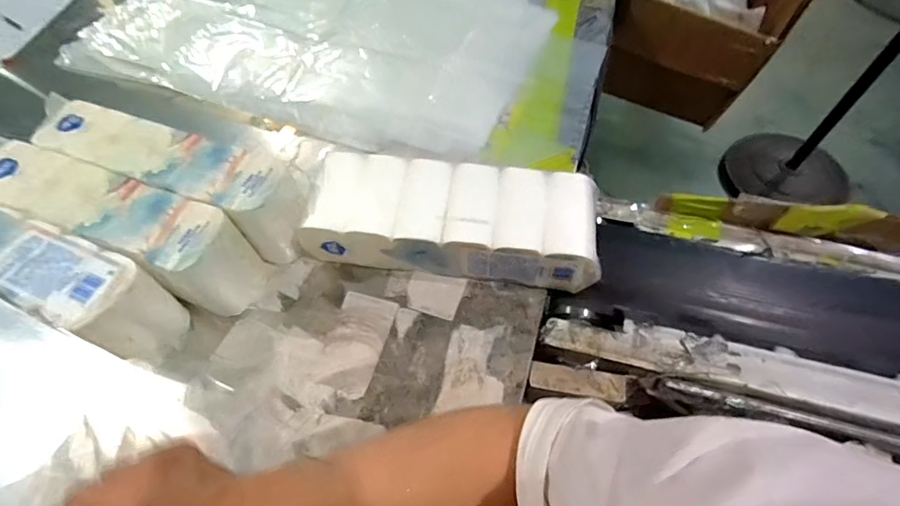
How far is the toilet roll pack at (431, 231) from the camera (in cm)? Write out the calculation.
Opposite edges: (297, 233), (599, 262)
Actual size ≈ 41.7 cm
Size in pixels = √((599 - 297)² + (262 - 233)²) = 303 px
Focal length ≈ 450 px
Distance = focal length × actual size / size in pixels = 450 × 41.7 / 303 = 61.9 cm
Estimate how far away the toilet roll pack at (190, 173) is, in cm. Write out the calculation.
Opposite edges: (50, 94), (300, 219)
Actual size ≈ 40.6 cm
Size in pixels = √((300 - 50)² + (219 - 94)²) = 280 px
Distance = focal length × actual size / size in pixels = 450 × 40.6 / 280 = 65.2 cm
